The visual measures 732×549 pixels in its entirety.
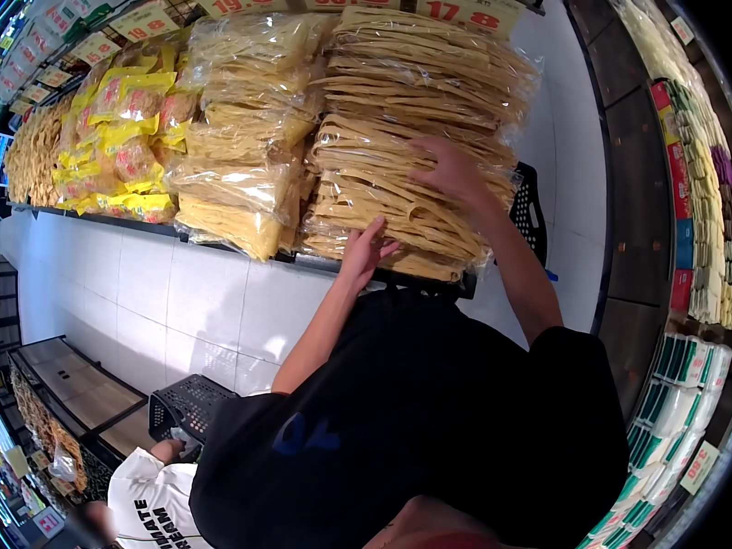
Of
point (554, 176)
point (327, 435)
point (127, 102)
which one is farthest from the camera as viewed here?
point (554, 176)

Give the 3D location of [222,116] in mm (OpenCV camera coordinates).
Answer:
(-338, -387, 538)

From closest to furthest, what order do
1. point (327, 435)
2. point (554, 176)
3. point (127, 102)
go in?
point (327, 435)
point (127, 102)
point (554, 176)

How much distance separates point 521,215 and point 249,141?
1.125 meters

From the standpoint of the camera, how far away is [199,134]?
0.520 metres

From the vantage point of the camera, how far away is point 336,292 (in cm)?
49.2

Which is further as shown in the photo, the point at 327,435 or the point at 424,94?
the point at 424,94

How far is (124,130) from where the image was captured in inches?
17.65

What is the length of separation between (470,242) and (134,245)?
2211 millimetres

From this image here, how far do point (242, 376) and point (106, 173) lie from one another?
1.442m

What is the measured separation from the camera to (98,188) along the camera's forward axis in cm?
51.8

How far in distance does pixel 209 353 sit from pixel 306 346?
1524 millimetres

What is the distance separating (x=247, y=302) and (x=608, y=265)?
237.3 cm

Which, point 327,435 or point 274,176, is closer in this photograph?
point 327,435

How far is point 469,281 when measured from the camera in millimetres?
657

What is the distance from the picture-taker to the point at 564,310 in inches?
57.95

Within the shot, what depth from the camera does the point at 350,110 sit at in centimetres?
51.6

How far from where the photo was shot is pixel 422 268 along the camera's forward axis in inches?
25.56

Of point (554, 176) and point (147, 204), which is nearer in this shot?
point (147, 204)

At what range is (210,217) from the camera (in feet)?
1.817

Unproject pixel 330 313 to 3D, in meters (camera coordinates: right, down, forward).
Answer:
(-0.062, 0.067, 0.483)

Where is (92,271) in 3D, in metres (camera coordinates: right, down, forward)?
(-2.552, -0.032, 1.695)

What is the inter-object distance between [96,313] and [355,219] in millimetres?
2799
